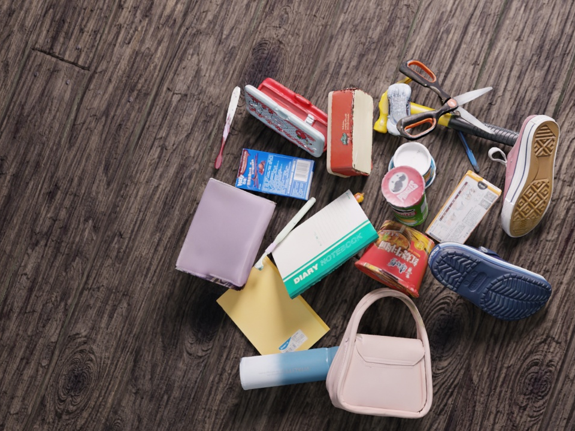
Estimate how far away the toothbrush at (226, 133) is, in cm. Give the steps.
Edges: (238, 86), (216, 169)
Physical size across the view ≈ 18.5 cm
Apparent size = √((238 − 216)² + (169 − 86)²) = 86 px
Focal length ≈ 550 px
Depth = focal length × physical size / apparent size = 550 × 18.5 / 86 = 118.3 cm
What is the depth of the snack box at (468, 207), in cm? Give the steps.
Edges: (484, 178), (439, 242)
Physical size across the view ≈ 15.1 cm
Apparent size = √((484 − 439)² + (242 − 178)²) = 78 px
Depth = focal length × physical size / apparent size = 550 × 15.1 / 78 = 106.5 cm
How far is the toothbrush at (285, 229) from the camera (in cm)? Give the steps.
Edges: (313, 197), (256, 268)
Physical size across the view ≈ 18.8 cm
Apparent size = √((313 − 256)² + (268 − 197)²) = 91 px
Depth = focal length × physical size / apparent size = 550 × 18.8 / 91 = 113.6 cm
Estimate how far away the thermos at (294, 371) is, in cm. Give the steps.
Edges: (239, 374), (332, 362)
Physical size across the view ≈ 18.5 cm
Apparent size = √((332 − 239)² + (374 − 362)²) = 94 px
Depth = focal length × physical size / apparent size = 550 × 18.5 / 94 = 108.2 cm
